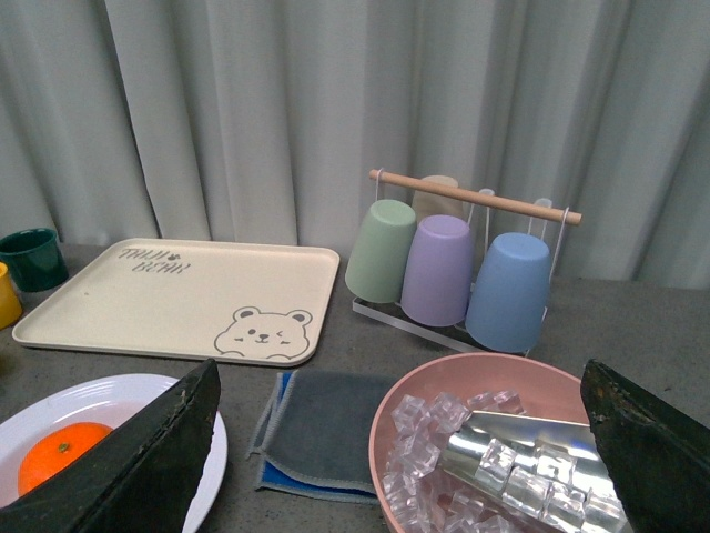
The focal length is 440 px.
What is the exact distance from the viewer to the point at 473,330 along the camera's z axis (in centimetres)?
47.2

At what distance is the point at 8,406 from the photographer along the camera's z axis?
0.458 meters

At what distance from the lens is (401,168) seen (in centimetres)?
64.8

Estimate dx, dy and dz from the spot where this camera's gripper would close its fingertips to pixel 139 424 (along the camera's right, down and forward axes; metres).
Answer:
(-0.046, 0.004, -0.024)

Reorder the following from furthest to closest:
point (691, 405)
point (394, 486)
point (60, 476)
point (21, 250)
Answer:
point (21, 250), point (691, 405), point (394, 486), point (60, 476)

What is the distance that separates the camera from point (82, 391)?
43.0 centimetres

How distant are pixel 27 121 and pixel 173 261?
0.981ft

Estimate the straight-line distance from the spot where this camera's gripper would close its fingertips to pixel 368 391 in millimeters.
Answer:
366

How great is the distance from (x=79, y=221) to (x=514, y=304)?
722mm

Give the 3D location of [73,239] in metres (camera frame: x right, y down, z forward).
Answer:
(-0.502, -0.058, 0.781)

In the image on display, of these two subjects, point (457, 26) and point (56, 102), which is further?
point (56, 102)

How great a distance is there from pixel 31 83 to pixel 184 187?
251mm

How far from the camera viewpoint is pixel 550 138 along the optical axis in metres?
0.602

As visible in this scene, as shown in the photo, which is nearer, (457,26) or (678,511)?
(678,511)

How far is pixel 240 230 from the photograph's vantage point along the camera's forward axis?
721mm

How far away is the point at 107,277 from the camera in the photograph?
668 millimetres

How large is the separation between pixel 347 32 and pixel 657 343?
0.548m

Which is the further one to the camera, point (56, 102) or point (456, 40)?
point (56, 102)

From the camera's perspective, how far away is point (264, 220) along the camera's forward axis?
2.328ft

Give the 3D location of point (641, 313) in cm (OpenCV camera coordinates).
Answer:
(39.5, 5.8, 60.5)

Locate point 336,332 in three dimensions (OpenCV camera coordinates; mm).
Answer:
(-24, 77, 563)

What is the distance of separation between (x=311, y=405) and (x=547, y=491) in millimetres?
230

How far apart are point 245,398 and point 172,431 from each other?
0.414 metres

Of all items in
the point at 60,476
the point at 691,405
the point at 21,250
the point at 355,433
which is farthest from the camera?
the point at 21,250

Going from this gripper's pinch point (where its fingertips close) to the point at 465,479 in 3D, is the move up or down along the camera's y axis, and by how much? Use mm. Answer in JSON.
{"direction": "down", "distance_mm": 121}

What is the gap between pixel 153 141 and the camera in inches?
24.73

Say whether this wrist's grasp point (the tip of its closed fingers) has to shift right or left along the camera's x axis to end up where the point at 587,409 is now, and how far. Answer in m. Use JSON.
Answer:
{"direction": "right", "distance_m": 0.044}
